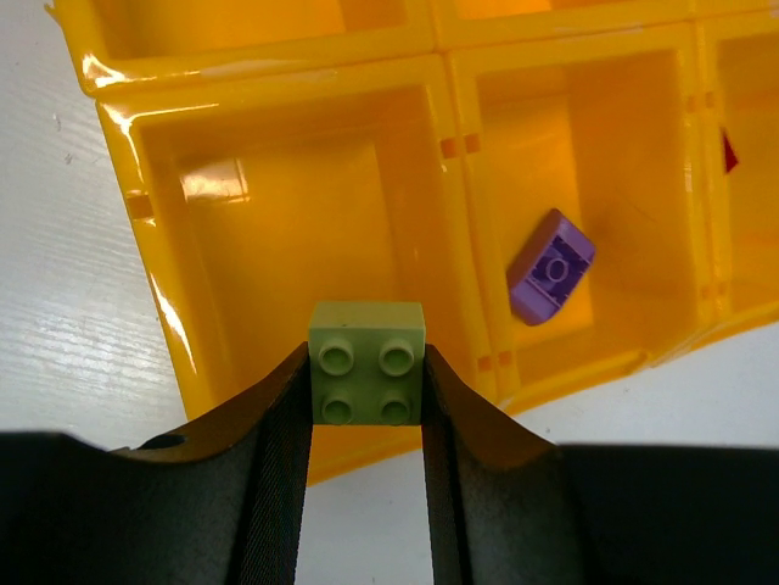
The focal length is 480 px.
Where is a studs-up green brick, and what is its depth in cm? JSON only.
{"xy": [366, 346], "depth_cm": 12.4}
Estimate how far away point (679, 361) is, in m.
0.331
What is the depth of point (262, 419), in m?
0.085
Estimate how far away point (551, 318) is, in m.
0.294
